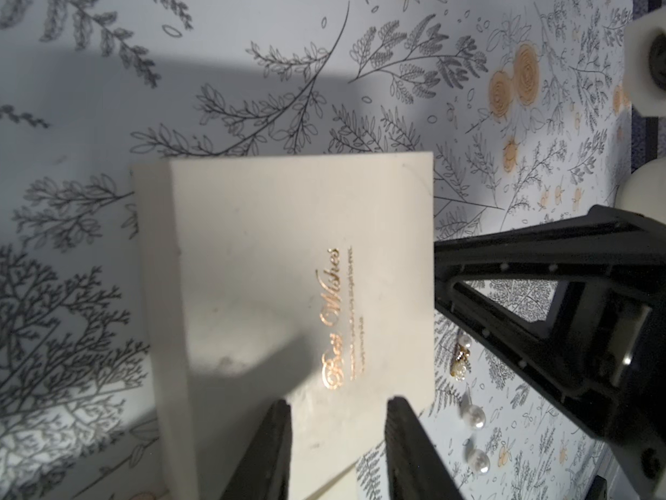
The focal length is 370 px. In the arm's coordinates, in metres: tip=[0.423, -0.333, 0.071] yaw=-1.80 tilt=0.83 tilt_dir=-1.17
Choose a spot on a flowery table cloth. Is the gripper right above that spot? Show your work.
Flowery table cloth: pixel (48, 33)
Spot straight below the gripper: (313, 401)
Offset right in the picture: about -0.055 m
Offset up in the picture: about 0.090 m
Picture right, in the arm's axes = (cos(yaw), sin(yaw)) = (cos(-1.80), sin(-1.80)) = (-0.227, -0.974)
Picture up, in the arm's axes = (-sin(yaw), cos(yaw)) = (0.974, -0.227)
Move = offset right * picture right + offset up * picture up = -0.055 * (-0.227, -0.974) + 0.090 * (0.974, -0.227) = (0.100, 0.033) m
Goal = tip + move = (0.423, -0.333) + (0.100, 0.033) = (0.523, -0.300) m
Distance to move = sqrt(0.100^2 + 0.033^2) = 0.105 m
Lined up (within 0.02 m)? 0.105 >= 0.02, so no
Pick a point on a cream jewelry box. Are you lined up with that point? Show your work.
Cream jewelry box: pixel (287, 248)
Spot straight below the gripper: (313, 401)
Offset right in the picture: about -0.010 m
Offset up in the picture: about 0.041 m
Picture right, in the arm's axes = (cos(yaw), sin(yaw)) = (cos(-1.80), sin(-1.80)) = (-0.227, -0.974)
Picture up, in the arm's axes = (-sin(yaw), cos(yaw)) = (0.974, -0.227)
Move = offset right * picture right + offset up * picture up = -0.010 * (-0.227, -0.974) + 0.041 * (0.974, -0.227) = (0.042, 0.000) m
Goal = tip + move = (0.423, -0.333) + (0.042, 0.000) = (0.465, -0.333) m
Distance to move = sqrt(0.042^2 + 0.000^2) = 0.042 m
Lined up (within 0.02 m)? 0.042 >= 0.02, so no
